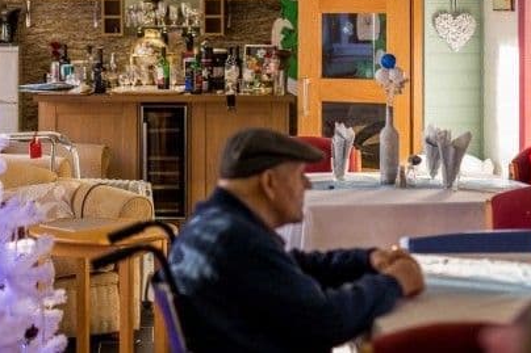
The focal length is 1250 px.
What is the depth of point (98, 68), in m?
10.016
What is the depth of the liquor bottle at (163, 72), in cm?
1046.5
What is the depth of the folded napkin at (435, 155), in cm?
589.5
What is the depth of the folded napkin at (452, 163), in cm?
566.0
